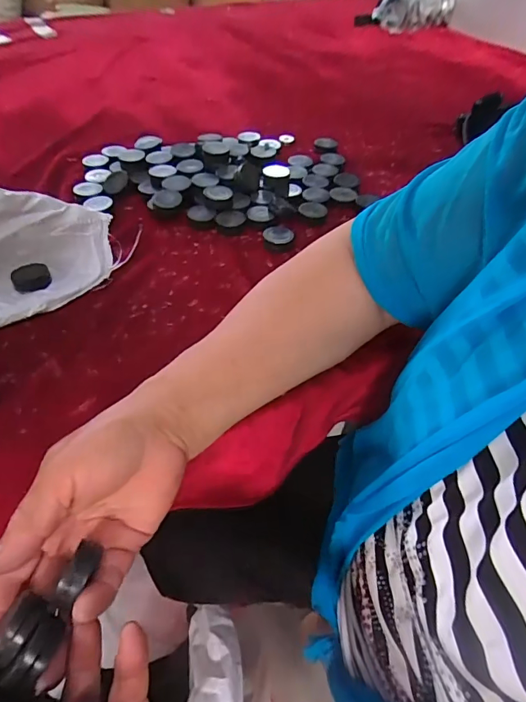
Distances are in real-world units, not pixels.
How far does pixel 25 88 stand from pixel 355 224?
2.536 ft

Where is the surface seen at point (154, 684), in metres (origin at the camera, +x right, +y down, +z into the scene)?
(-0.164, 0.505, 0.657)

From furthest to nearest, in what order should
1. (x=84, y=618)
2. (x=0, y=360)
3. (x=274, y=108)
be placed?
1. (x=274, y=108)
2. (x=0, y=360)
3. (x=84, y=618)

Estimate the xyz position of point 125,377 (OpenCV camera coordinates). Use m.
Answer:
(-0.111, 0.021, 0.351)

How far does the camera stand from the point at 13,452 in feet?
0.994

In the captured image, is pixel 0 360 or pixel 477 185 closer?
pixel 477 185

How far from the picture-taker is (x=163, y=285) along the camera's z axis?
42.6 centimetres

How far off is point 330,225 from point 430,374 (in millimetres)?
287

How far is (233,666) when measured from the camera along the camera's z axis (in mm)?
476

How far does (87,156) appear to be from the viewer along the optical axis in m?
0.554

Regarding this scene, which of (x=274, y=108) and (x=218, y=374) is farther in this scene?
(x=274, y=108)

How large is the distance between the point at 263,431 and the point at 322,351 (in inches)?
3.10

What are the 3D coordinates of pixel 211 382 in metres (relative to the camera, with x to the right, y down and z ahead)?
(-0.034, 0.021, 0.282)

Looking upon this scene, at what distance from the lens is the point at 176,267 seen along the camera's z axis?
0.446m

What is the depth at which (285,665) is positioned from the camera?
2.711ft

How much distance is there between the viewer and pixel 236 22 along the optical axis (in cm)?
100.4

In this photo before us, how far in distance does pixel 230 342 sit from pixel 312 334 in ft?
0.193

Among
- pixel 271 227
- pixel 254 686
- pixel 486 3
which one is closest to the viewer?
pixel 271 227

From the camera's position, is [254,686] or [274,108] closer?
[254,686]

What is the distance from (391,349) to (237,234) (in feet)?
0.716

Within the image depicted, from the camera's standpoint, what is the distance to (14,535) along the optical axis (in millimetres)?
223

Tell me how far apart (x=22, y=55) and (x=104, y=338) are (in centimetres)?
78.9

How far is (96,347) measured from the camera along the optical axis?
0.369 metres
